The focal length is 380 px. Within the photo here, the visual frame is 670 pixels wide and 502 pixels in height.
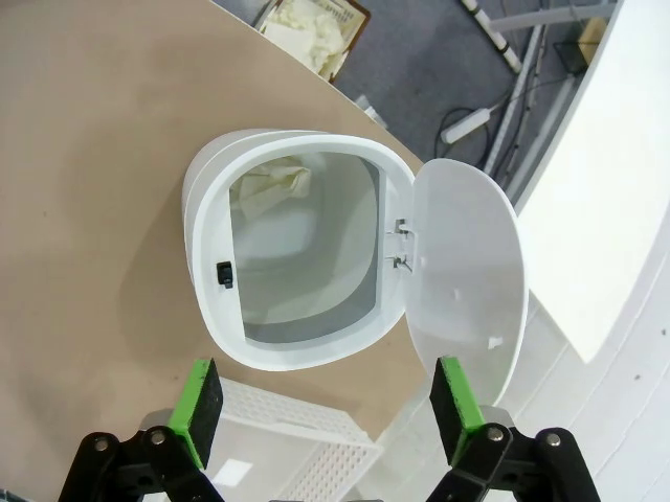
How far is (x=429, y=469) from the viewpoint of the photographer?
1.384 metres

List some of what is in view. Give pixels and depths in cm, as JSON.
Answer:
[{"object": "lid", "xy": [466, 283], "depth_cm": 15.5}, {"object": "paper", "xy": [270, 187], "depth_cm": 30.6}]

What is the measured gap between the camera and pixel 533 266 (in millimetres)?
512

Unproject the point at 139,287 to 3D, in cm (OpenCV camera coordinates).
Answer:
(-16.5, 2.4, 29.3)

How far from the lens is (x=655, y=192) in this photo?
2.230 ft

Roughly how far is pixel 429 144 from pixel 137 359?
4.392ft

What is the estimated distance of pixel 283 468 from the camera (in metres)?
0.434

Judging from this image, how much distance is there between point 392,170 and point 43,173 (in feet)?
0.849

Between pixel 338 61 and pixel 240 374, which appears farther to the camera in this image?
pixel 338 61

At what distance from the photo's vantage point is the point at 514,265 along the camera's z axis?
0.398 feet

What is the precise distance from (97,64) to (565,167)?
0.578 m

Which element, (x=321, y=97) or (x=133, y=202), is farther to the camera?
(x=321, y=97)

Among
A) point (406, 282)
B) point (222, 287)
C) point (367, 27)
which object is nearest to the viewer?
point (222, 287)

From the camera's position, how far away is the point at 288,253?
33.7 centimetres

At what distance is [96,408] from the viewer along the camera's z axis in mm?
308

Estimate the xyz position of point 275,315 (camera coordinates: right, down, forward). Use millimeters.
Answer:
(-56, 53, 355)

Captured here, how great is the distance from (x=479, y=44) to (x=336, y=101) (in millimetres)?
1425

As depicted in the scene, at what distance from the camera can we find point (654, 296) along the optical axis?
965 mm
